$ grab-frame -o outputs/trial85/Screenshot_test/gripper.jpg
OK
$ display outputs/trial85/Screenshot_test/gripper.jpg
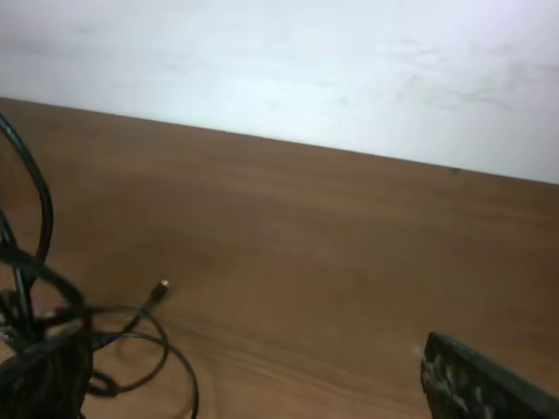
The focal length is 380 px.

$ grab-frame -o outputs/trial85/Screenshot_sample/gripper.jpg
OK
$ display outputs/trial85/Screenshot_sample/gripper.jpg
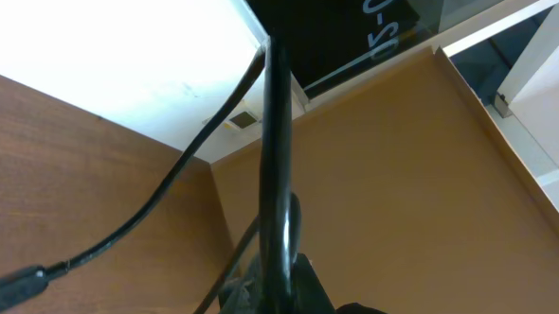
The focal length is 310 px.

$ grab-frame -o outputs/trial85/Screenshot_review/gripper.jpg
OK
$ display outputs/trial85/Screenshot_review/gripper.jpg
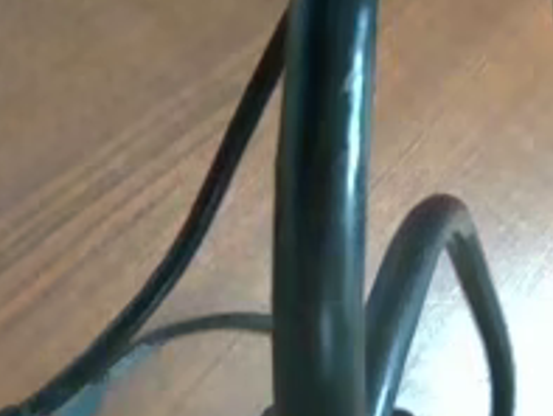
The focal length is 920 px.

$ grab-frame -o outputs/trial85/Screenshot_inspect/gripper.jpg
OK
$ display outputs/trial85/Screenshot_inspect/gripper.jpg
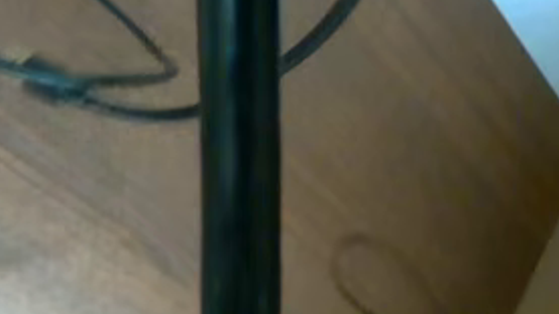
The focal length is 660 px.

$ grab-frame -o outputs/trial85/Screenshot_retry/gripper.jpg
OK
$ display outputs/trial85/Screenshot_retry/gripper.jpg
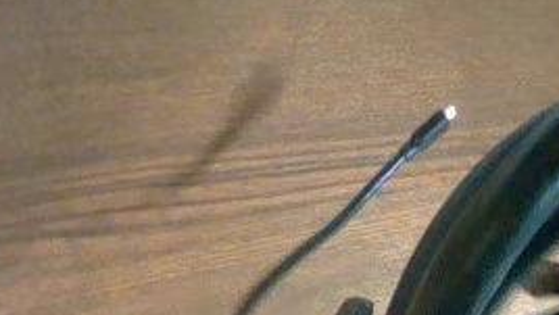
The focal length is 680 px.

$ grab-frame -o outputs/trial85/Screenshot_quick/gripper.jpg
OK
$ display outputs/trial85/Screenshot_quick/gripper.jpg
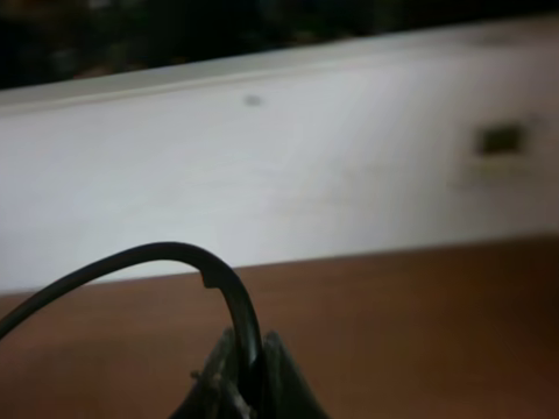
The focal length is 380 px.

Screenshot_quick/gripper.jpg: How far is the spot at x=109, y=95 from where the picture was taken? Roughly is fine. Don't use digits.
Fifty-eight centimetres
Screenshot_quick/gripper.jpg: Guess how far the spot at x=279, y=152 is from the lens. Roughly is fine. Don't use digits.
Sixty-six centimetres
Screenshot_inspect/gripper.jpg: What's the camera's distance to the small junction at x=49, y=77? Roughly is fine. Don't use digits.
Forty-four centimetres
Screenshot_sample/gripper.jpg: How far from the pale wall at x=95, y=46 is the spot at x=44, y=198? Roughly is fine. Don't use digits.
Twenty-six centimetres
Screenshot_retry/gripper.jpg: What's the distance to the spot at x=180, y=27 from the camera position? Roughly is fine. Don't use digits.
Forty-two centimetres
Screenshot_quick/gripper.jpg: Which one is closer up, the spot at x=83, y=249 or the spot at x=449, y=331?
The spot at x=449, y=331
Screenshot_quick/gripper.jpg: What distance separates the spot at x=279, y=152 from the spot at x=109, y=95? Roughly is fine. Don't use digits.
Twenty-nine centimetres
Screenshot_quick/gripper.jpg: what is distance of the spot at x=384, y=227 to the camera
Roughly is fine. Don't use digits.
Seventy-six centimetres
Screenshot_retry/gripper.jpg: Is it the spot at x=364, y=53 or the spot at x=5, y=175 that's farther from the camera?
The spot at x=364, y=53
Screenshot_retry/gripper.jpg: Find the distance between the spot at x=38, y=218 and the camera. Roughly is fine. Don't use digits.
Thirty-six centimetres
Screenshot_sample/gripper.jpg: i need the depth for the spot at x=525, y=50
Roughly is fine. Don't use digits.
One hundred thirty-five centimetres
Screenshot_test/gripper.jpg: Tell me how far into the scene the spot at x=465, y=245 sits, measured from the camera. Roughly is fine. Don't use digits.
Fifty-six centimetres
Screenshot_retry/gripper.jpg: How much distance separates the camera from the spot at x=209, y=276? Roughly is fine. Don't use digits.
Thirty-seven centimetres
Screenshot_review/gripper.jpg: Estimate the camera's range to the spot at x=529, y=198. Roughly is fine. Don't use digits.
Fifty-two centimetres
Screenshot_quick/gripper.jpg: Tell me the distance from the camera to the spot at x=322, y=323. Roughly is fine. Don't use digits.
Sixty-four centimetres
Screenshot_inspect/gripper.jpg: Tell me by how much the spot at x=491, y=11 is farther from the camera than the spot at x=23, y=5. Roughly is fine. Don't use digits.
Twenty-nine centimetres
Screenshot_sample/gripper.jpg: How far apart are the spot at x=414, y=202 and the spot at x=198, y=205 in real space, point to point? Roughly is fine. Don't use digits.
Fifty-nine centimetres
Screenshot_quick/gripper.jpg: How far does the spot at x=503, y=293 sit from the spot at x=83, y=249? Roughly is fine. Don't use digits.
Seventy-eight centimetres
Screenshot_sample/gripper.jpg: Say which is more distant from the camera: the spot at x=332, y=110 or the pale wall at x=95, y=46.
The spot at x=332, y=110
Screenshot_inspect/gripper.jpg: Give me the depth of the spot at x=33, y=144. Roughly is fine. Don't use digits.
Forty-four centimetres
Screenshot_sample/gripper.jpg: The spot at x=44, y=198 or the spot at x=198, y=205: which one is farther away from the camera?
The spot at x=198, y=205
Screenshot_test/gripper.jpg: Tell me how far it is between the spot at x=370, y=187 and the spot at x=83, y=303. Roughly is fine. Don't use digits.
Forty-six centimetres
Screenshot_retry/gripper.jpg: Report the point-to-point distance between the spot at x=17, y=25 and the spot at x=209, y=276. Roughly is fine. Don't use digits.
Seventeen centimetres
